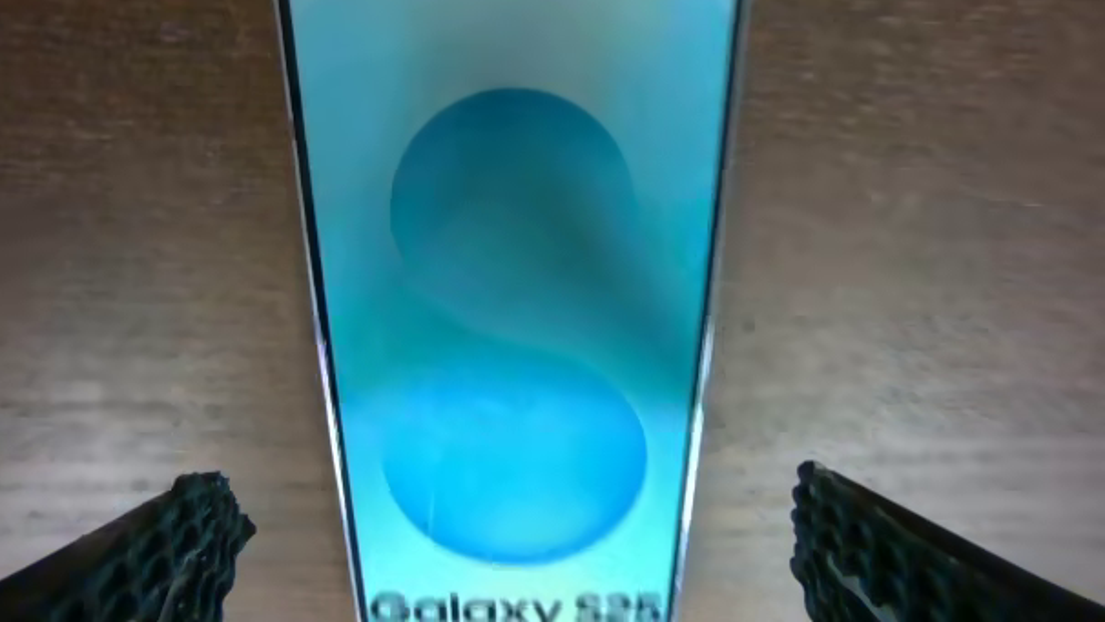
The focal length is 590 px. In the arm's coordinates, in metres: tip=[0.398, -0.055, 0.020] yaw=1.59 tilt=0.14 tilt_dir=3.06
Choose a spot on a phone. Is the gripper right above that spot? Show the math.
Phone: pixel (513, 276)
Where the gripper would land: (516, 435)
Error right in the image ≈ 0.000 m
Error up in the image ≈ 0.032 m
Image right, in the arm's axes = (cos(yaw), sin(yaw)) = (cos(1.59), sin(1.59)) = (-0.019, 1.000)
Image up, in the arm's axes = (-sin(yaw), cos(yaw)) = (-1.000, -0.019)
Move = error right · image right + error up · image up = 0.000 · (-0.019, 1.000) + 0.032 · (-1.000, -0.019) = (-0.032, -0.001) m
New position = tip + move = (0.398, -0.055) + (-0.032, -0.001) = (0.366, -0.056) m
Distance to move = √((-0.032)² + (-0.001)²) = 0.032 m
Lined up (within 0.02 m)? 0.032 ≥ 0.02, so no
